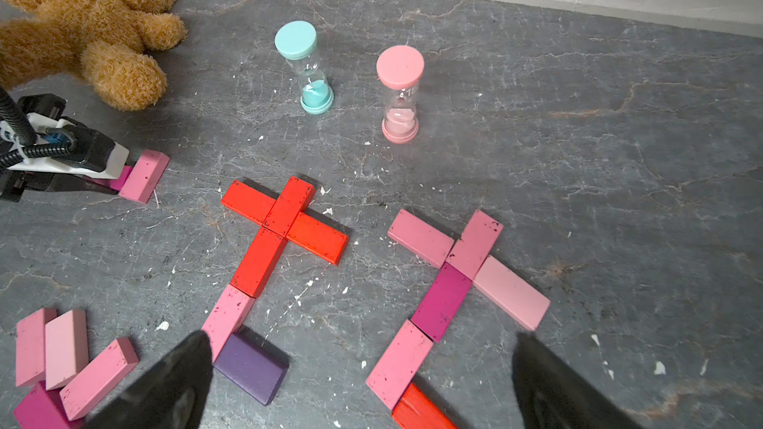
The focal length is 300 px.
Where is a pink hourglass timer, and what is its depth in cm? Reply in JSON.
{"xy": [398, 64], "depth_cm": 28.1}
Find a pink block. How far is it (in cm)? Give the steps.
Position in the image: (100, 377)
Edge pixels: (86, 366), (110, 391)
Span in pixels = sqrt((110 - 86)^2 + (391 - 366)^2) = 35 px
Physical span ≈ 3.3 cm
Distance from the camera = focal length * physical span / span in pixels = 300 * 3.3 / 35 = 28.3 cm
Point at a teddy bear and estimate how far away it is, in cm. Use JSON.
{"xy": [100, 17], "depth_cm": 42.5}
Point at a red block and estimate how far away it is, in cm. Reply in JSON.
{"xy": [256, 266], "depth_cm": 30.5}
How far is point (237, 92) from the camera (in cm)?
42.2
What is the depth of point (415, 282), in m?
0.295
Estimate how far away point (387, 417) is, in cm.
25.5
